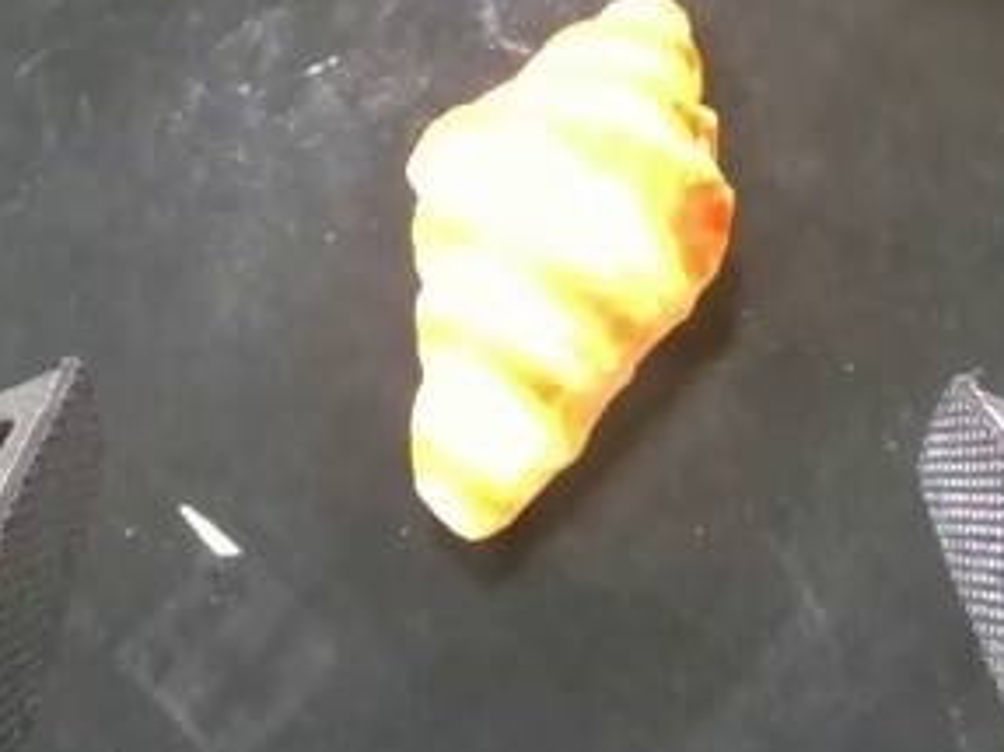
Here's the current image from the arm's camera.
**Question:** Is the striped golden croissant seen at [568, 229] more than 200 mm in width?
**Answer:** no

